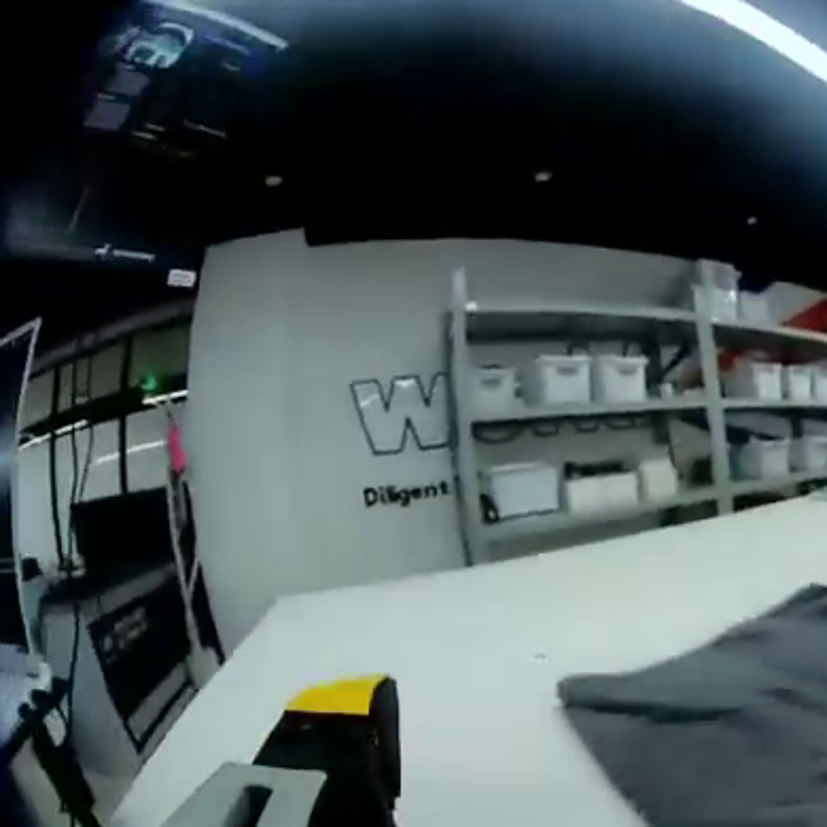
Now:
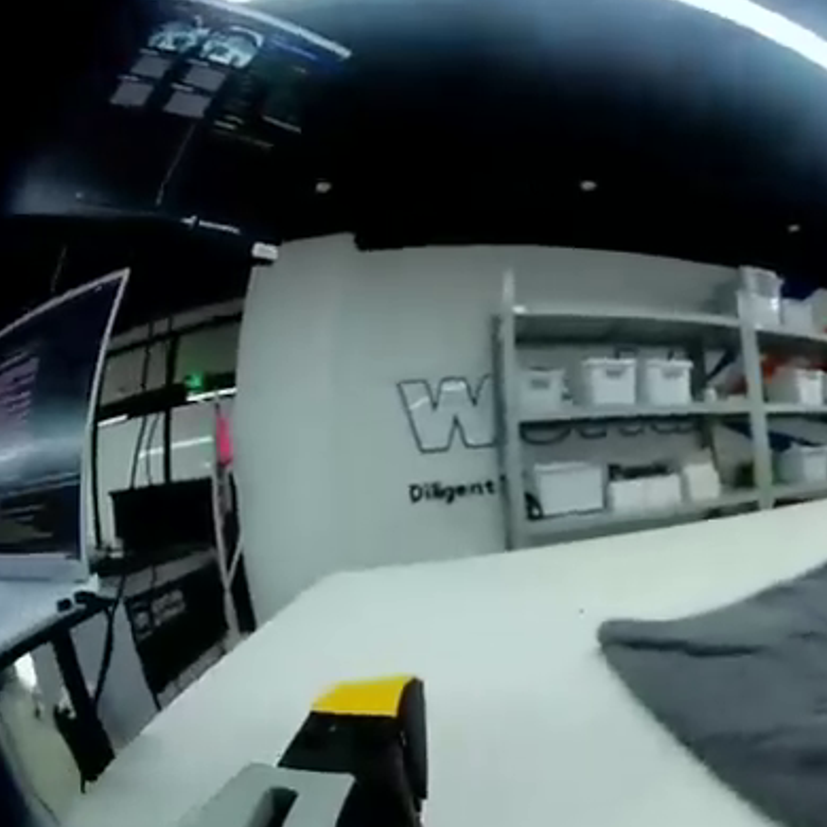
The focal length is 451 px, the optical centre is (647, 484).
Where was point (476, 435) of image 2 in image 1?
[429, 436]
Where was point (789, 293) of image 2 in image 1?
[746, 286]
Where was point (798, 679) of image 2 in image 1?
[773, 751]
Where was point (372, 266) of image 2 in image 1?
[322, 261]
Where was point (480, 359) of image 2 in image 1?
[432, 357]
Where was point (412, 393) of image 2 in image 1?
[364, 393]
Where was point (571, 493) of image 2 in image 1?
[526, 494]
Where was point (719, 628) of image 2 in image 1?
[687, 684]
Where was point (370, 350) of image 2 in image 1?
[321, 350]
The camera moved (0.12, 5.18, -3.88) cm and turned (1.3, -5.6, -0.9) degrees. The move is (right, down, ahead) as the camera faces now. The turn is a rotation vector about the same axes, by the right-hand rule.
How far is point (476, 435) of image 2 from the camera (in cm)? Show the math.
Match in image 1: (429, 436)
Lens distortion: too large to triangulate
Depth ~ 258.4 cm
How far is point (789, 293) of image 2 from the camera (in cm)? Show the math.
Match in image 1: (746, 286)
Lens distortion: too large to triangulate
Depth ~ 381.0 cm
